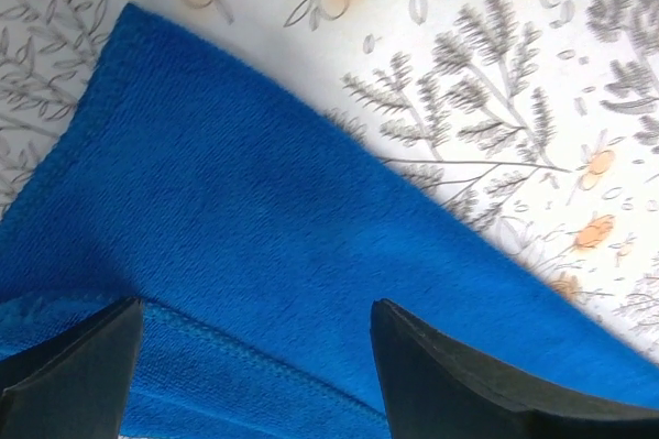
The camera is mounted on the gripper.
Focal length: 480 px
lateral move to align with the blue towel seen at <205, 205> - Left: 16 millimeters
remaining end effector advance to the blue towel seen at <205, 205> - 23 millimeters
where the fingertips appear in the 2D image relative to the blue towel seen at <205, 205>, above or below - Below
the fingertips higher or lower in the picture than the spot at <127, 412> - Higher
